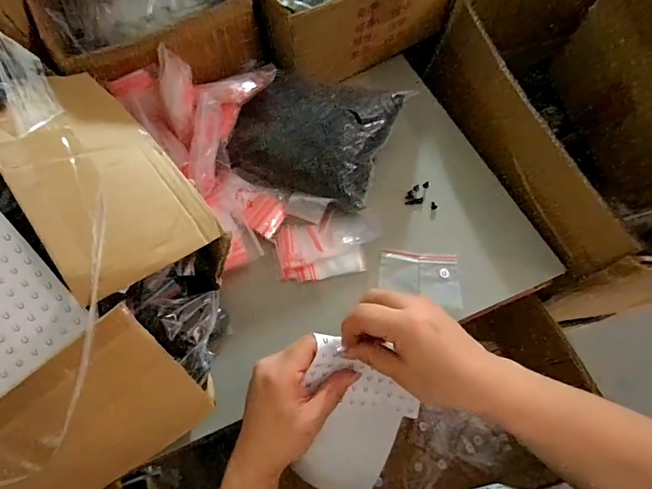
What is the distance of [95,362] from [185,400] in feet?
0.26

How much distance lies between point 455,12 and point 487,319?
393 millimetres

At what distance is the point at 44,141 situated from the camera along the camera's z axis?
0.924 feet

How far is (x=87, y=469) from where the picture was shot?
0.920 ft

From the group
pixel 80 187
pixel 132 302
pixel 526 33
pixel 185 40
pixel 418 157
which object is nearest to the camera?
pixel 80 187

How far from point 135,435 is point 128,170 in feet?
0.71

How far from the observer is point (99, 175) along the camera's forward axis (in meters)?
0.30

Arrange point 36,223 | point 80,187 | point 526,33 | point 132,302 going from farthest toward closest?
point 526,33 → point 132,302 → point 80,187 → point 36,223

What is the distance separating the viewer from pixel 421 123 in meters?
0.49

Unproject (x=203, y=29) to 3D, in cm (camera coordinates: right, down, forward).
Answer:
(-13.6, -23.7, 41.3)

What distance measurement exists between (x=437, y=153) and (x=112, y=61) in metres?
0.38

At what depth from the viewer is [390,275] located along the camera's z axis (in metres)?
0.42

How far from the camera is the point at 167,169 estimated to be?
0.33 meters

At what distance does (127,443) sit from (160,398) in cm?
4.2

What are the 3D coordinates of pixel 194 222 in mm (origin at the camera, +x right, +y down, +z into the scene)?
(-111, -19, 314)

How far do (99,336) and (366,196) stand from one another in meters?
0.30

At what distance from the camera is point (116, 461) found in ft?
0.96

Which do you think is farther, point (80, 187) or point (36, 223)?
point (80, 187)

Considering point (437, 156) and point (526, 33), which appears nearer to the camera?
point (437, 156)

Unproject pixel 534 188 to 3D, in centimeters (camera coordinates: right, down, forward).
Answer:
(23.3, -6.3, 45.5)

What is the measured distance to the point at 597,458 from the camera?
0.31 metres

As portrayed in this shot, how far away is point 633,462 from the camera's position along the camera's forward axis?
30.5 centimetres

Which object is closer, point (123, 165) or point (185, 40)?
point (123, 165)
